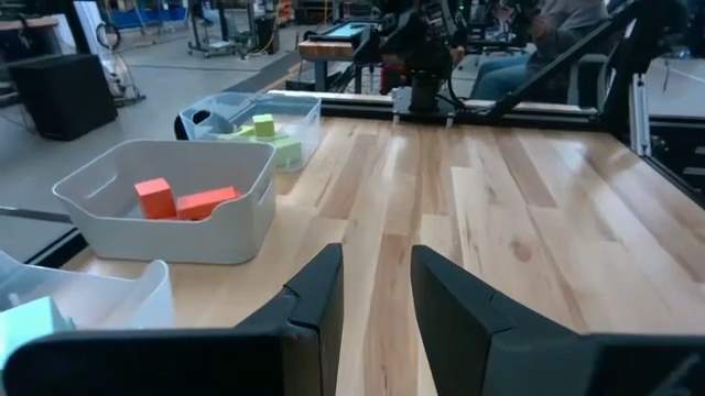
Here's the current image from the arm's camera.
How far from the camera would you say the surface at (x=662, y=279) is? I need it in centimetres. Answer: 34.4 cm, roughly.
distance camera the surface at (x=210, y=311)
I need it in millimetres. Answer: I'd estimate 310 mm.
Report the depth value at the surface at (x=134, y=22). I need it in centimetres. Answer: About 462.0 cm.
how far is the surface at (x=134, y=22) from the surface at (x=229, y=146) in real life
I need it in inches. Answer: It's about 216.6 in.
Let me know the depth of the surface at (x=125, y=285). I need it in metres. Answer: 0.264 m or so.
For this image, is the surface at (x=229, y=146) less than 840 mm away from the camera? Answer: Yes.
